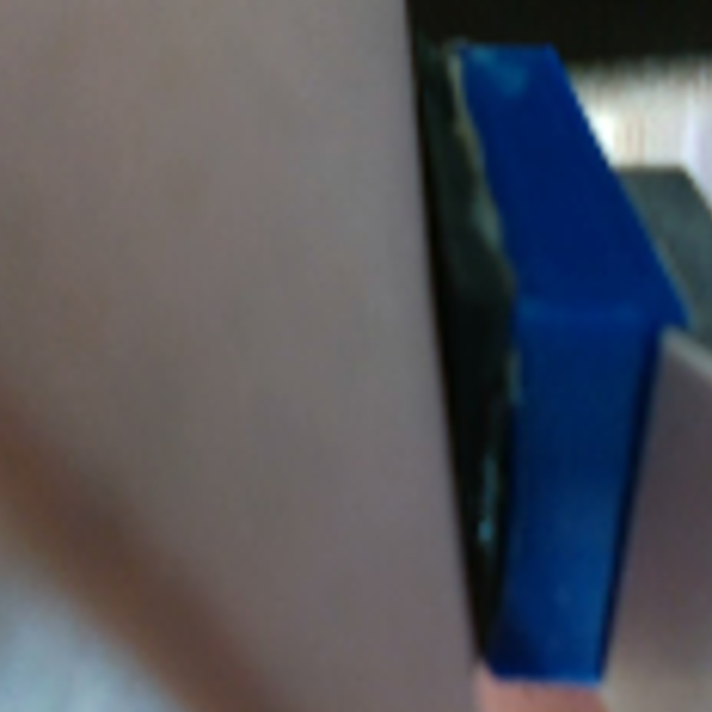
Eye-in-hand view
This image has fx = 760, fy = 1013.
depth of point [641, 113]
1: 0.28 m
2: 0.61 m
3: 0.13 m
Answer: 2
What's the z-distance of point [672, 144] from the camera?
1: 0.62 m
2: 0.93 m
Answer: 1
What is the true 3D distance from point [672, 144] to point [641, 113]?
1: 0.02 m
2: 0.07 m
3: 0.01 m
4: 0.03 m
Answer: 4
